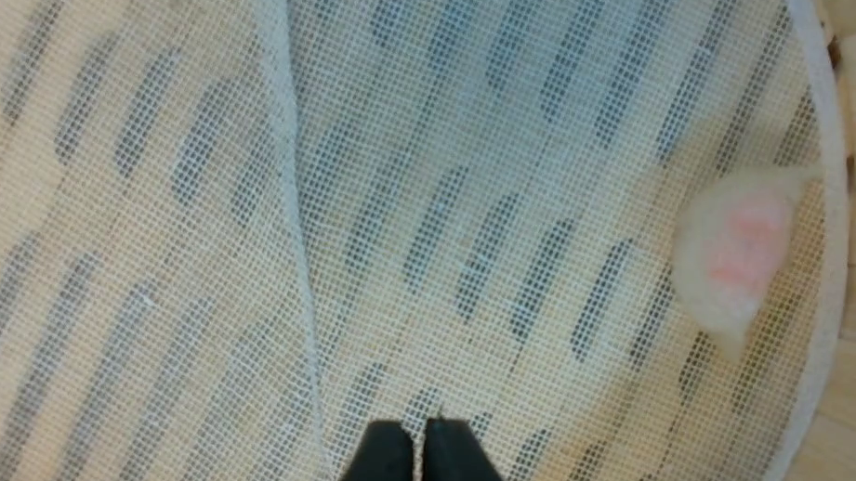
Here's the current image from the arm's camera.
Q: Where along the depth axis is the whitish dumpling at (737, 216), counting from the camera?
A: ~18.4 centimetres.
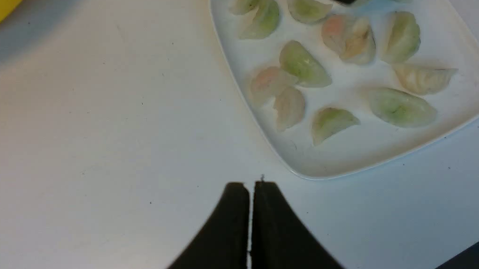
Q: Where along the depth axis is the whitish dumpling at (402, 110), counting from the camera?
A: ~38.8 centimetres.
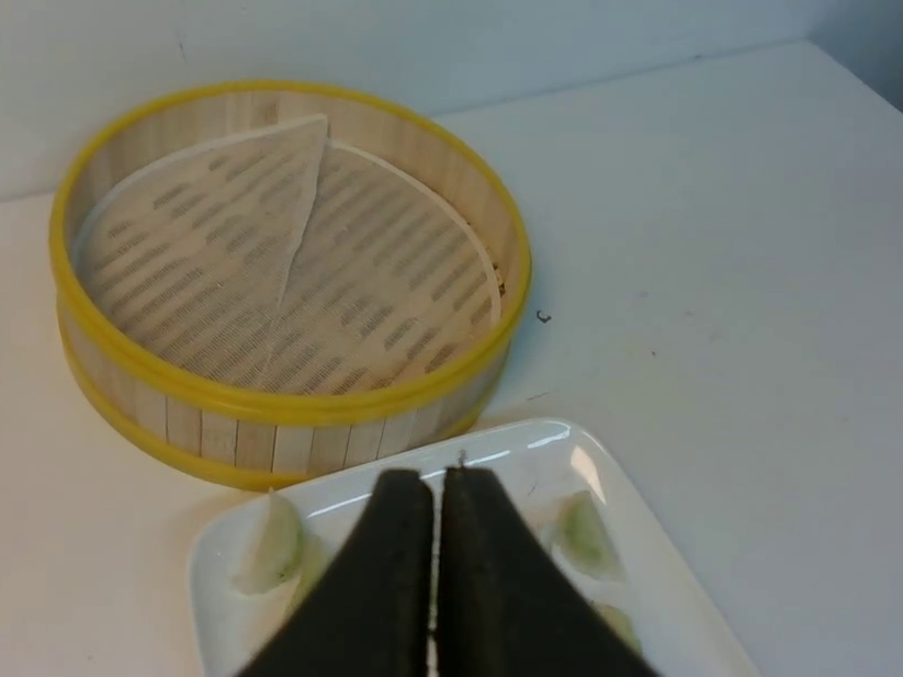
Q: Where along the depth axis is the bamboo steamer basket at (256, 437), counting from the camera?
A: ~46.9 centimetres.
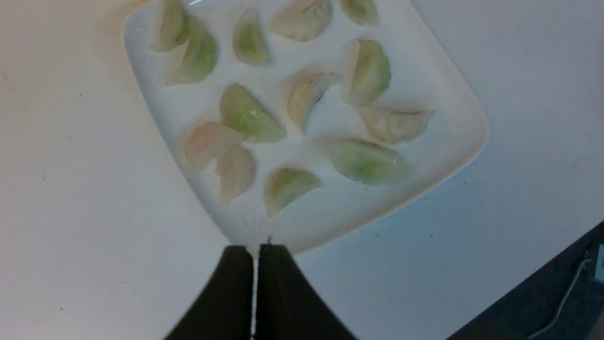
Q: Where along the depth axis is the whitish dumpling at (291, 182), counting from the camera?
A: ~38.5 centimetres.
